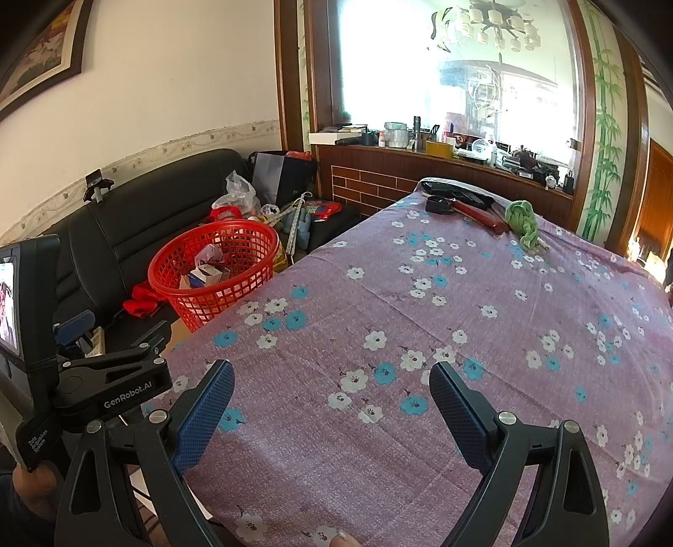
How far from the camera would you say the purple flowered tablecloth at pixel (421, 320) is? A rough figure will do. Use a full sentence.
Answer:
The estimated depth of the purple flowered tablecloth at pixel (421, 320) from the camera is 11 in.
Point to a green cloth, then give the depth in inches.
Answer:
(524, 223), 17 in
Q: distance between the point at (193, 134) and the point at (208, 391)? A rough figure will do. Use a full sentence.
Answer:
The Euclidean distance from the point at (193, 134) to the point at (208, 391) measures 61 in.
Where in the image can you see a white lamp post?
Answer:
I don't see a white lamp post.
